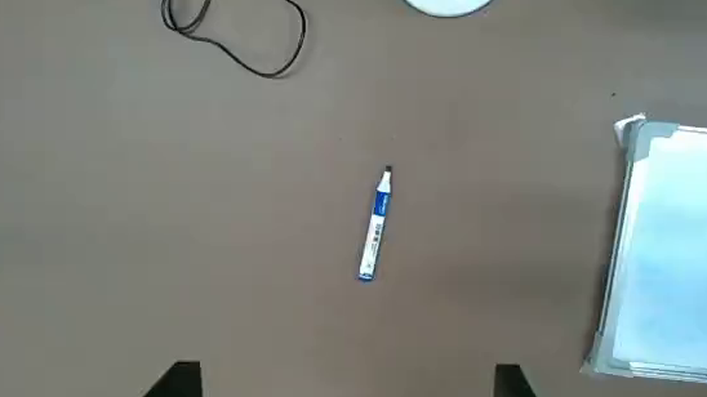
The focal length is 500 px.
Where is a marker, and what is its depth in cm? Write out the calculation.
Position in the image: (382, 192)
Endpoints: (364, 279), (389, 166)
Size in pixels = sqrt((389 - 364)^2 + (279 - 166)^2) = 116 px
Actual size: about 13.4 cm
Distance = focal length * actual size / size in pixels = 500 * 13.4 / 116 = 57.8 cm
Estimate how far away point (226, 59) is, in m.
0.570
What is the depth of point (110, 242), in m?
0.601
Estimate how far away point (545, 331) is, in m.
0.595
